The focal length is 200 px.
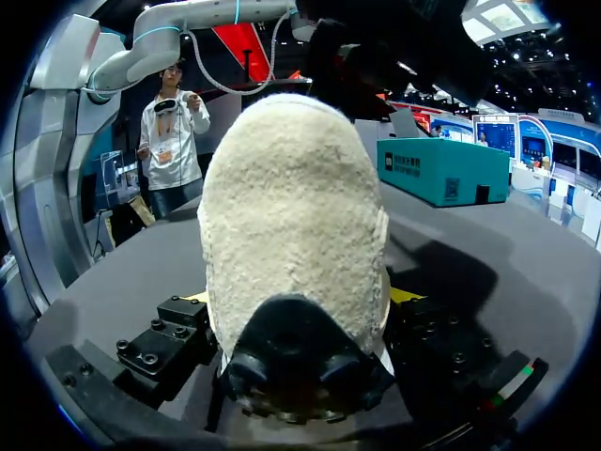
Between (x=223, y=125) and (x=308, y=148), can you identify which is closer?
(x=308, y=148)

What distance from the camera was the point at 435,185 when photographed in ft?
1.115

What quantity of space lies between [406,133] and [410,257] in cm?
75.6

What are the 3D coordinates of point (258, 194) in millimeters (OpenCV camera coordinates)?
(-15, -7, 64)

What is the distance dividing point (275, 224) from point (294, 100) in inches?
1.98

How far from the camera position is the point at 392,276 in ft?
0.544

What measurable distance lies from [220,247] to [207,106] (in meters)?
2.894

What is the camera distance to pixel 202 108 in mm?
1071

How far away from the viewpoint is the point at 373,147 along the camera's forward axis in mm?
2468

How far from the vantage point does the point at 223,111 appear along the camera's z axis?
220.9 cm

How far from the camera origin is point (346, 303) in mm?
61

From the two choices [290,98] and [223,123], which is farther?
[223,123]

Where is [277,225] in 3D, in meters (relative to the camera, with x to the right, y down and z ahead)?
(-0.009, 0.003, 0.062)

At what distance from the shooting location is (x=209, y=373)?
0.078 meters

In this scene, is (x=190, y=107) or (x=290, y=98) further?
(x=190, y=107)

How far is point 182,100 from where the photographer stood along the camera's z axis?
1013 millimetres

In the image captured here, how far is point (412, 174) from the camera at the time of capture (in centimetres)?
43.0

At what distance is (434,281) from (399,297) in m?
0.096

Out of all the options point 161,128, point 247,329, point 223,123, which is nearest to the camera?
point 247,329

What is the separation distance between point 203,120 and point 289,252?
1.419 m

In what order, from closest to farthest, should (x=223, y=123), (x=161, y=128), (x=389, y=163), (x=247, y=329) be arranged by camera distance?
(x=247, y=329) < (x=389, y=163) < (x=161, y=128) < (x=223, y=123)

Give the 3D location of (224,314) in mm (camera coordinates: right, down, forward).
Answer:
(-29, 35, 61)
